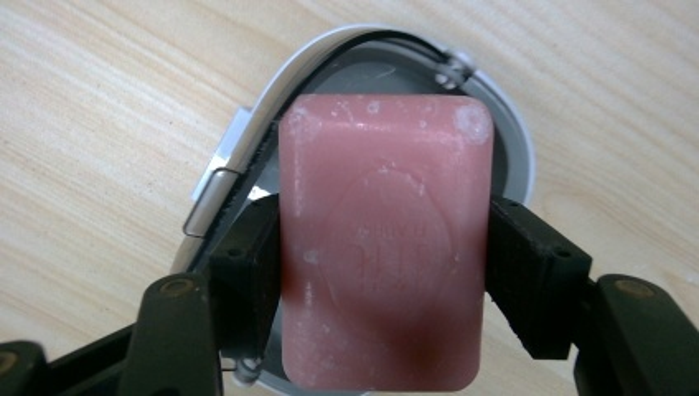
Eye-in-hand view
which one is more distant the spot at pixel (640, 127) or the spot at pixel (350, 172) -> The spot at pixel (640, 127), it's more distant.
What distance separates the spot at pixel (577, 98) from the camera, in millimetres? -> Somewhere near 150 millimetres.
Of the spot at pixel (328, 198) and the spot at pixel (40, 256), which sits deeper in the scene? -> I'd go with the spot at pixel (40, 256).
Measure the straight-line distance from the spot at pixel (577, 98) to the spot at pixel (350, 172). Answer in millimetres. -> Roughly 130 millimetres in a straight line.
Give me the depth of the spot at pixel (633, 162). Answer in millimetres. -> Depth: 155 millimetres.
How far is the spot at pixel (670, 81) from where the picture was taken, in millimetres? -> Depth: 147 millimetres.
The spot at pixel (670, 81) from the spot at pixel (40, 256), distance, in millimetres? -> It's about 297 millimetres.
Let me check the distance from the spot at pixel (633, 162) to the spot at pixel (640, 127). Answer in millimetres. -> It comes to 15 millimetres.
